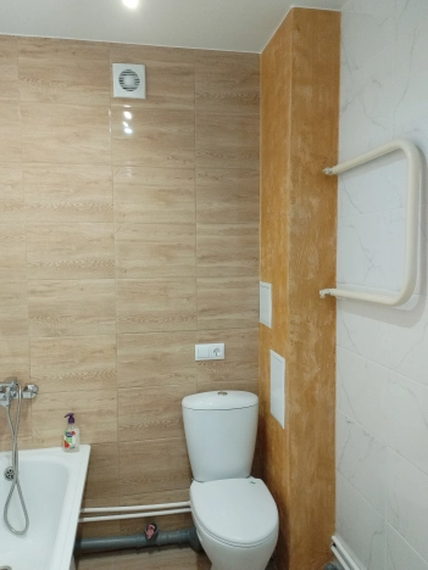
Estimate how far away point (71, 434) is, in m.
2.009
